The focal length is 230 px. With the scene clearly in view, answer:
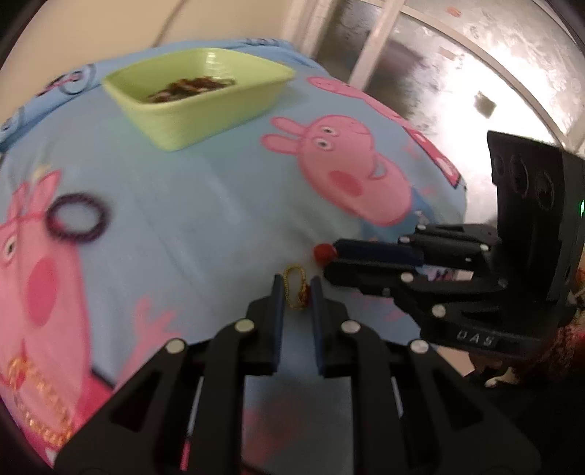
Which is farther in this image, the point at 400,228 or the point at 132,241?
the point at 400,228

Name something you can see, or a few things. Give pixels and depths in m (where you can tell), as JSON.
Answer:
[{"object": "purple bead bracelet", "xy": [79, 223]}, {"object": "blue cartoon-pig cloth", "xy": [219, 205], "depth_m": 0.148}, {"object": "green tray", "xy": [197, 99], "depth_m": 0.121}, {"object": "window", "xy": [457, 73]}, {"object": "red bead", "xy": [322, 253], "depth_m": 0.141}, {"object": "larger gold chain bracelet", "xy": [40, 398]}]

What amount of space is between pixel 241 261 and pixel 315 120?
204mm

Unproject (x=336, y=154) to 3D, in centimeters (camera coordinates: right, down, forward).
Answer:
(4.2, -8.0, 22.0)

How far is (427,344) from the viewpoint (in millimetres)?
65

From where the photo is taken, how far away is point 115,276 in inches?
3.90

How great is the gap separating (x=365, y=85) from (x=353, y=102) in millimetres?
215

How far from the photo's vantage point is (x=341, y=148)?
0.230m

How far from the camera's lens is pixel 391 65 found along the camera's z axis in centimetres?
39.4

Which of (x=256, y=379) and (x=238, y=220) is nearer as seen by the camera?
(x=256, y=379)

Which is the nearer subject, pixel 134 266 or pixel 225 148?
pixel 134 266

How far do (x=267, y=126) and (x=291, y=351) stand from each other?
205 mm

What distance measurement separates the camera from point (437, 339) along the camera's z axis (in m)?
0.082

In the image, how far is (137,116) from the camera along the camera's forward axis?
128 millimetres

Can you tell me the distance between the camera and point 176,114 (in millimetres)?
124

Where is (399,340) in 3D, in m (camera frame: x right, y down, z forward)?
(0.071, 0.073, 0.130)

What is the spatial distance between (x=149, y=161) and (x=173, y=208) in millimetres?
59

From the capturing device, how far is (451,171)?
1.060 feet
